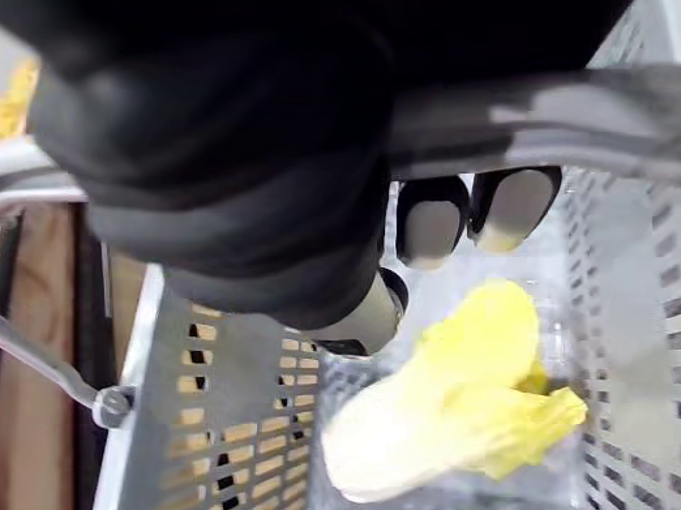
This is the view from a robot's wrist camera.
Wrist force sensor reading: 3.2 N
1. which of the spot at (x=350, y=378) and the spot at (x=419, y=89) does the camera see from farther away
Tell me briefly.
The spot at (x=350, y=378) is the more distant one.
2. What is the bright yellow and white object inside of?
A pale plastic basket
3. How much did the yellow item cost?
Can't tell from the photo
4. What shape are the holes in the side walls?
Small rectangles
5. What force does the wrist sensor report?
3.2 N
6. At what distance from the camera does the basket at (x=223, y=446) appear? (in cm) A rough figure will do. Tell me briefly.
About 24 cm.
